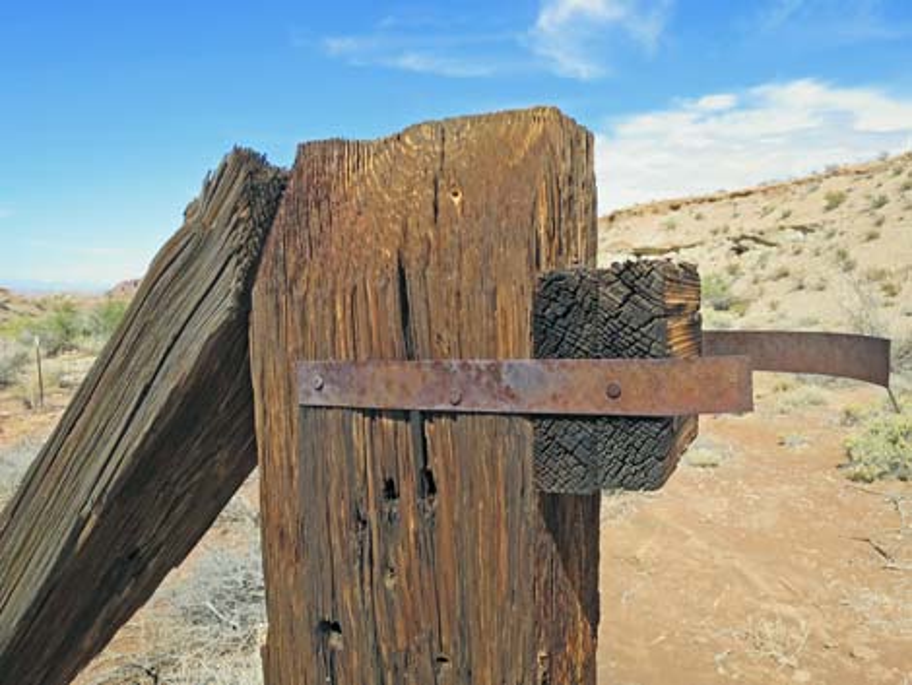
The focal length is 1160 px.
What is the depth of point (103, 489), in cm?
95.8
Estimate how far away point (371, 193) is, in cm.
94.4
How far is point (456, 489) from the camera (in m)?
0.91
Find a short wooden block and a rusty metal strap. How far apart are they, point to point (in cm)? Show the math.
Short wooden block: at (612, 334), depth: about 87.3 cm
Rusty metal strap: at (534, 387), depth: about 88.0 cm
Difference across the image: about 7.0 cm
Depth difference = 88.0 - 87.3 = 0.7 cm
Straight-line distance = sqrt(difference across the image^2 + depth difference^2) = sqrt(7.0^2 + 0.7^2) = 7.0 cm
